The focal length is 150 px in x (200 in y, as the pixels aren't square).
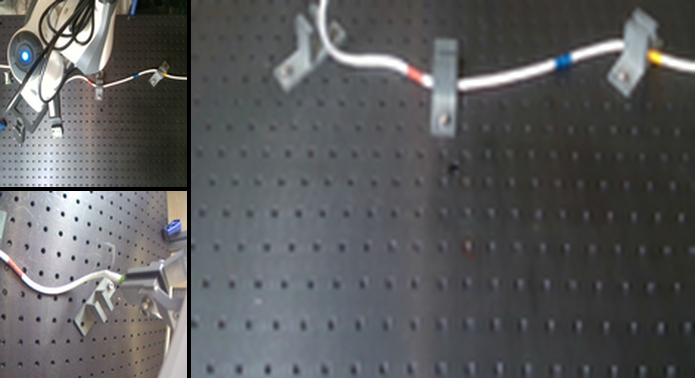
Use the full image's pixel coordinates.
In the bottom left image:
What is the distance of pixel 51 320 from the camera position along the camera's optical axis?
217mm

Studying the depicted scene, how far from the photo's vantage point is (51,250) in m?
0.22

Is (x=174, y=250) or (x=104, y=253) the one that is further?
(x=174, y=250)

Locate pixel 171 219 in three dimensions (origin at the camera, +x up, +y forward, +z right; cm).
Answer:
(15.9, 43.4, 24.6)

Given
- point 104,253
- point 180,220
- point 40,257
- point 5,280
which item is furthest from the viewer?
point 180,220

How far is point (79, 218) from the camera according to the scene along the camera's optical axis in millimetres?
243

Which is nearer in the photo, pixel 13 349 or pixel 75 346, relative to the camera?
pixel 13 349

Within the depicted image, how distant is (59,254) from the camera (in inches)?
9.29

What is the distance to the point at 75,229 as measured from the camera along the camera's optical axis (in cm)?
23.9

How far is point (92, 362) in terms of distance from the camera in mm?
259

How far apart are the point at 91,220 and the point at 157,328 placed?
0.27 m

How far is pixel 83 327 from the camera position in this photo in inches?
9.63

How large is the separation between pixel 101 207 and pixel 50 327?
0.18m

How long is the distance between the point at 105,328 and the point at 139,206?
0.746 ft

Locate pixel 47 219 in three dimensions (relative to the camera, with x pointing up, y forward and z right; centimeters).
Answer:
(7.3, 21.1, -7.0)

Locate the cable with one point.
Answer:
(66, 289)

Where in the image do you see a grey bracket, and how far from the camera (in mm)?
(95,310), 231 mm

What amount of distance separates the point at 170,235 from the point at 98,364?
342mm

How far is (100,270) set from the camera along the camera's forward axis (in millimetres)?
268
